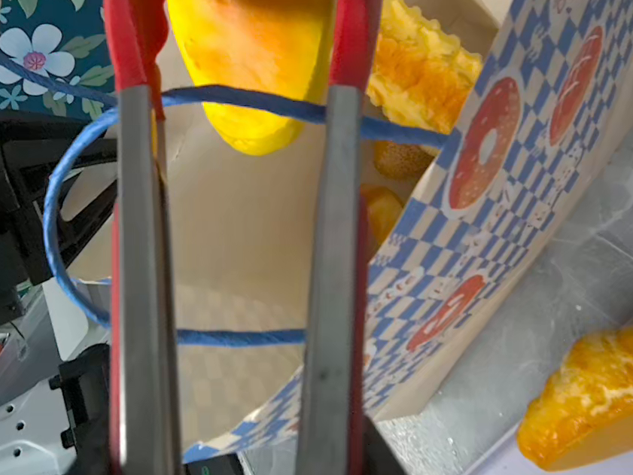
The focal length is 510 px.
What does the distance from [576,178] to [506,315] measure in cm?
12.1

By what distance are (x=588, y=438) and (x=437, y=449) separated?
0.124 meters

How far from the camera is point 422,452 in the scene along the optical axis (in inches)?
17.13

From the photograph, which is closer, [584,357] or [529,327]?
[584,357]

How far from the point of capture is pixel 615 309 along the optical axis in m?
0.380

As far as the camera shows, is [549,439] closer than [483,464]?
Yes

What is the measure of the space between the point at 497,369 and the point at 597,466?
0.237 feet

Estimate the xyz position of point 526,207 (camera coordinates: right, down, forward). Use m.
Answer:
(0.101, -0.017, 0.275)

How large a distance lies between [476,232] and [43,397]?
1.248ft

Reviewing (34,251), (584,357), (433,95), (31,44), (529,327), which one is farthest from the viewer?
(31,44)

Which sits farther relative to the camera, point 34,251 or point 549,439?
point 549,439

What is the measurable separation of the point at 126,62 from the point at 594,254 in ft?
1.242

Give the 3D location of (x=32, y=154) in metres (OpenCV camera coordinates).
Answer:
(-0.141, -0.038, 0.229)

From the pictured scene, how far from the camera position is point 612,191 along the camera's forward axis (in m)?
0.383

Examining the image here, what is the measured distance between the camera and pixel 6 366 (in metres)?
0.771

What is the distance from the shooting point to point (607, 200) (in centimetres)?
38.5

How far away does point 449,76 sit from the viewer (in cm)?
35.1

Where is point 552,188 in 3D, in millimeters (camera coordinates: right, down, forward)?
(122, -28, 296)

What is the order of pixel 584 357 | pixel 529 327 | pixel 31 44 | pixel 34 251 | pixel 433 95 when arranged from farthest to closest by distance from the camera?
pixel 31 44 > pixel 529 327 > pixel 433 95 > pixel 584 357 > pixel 34 251

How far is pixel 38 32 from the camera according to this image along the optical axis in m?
0.499

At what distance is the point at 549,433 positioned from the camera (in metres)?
0.344

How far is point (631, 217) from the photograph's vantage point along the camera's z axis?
1.242ft

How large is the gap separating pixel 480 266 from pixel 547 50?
0.357ft
